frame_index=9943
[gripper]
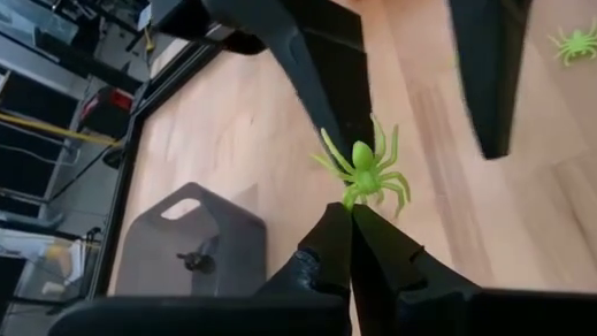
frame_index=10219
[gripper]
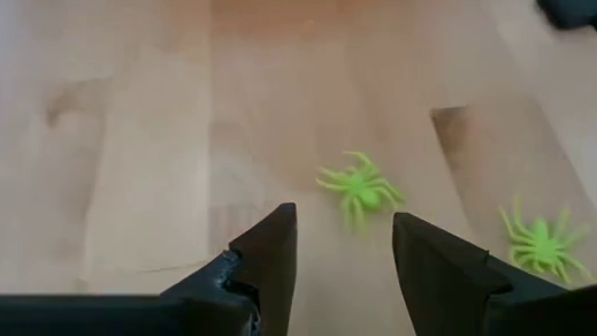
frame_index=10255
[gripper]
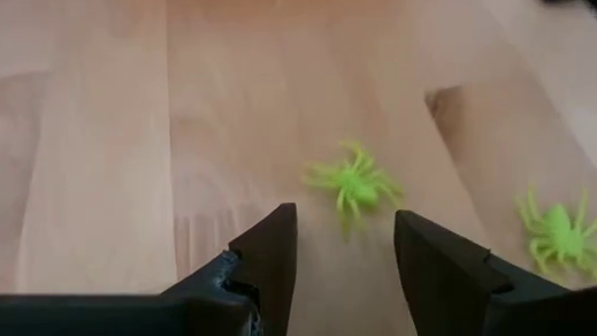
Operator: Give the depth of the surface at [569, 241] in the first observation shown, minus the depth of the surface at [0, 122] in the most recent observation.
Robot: 6.0 centimeters
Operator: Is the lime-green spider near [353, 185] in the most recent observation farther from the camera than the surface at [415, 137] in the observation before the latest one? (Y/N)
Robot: N
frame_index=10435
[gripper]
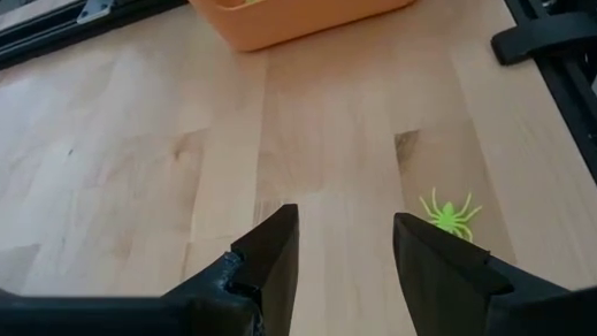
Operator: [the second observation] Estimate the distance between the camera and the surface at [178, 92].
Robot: 16.8 centimeters
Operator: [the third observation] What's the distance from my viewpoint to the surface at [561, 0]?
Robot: 15.4 centimeters
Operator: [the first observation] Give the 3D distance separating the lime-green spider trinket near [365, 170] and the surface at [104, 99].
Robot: 386.5 centimeters
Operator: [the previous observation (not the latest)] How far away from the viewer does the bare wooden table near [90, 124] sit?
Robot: 13.1 centimeters
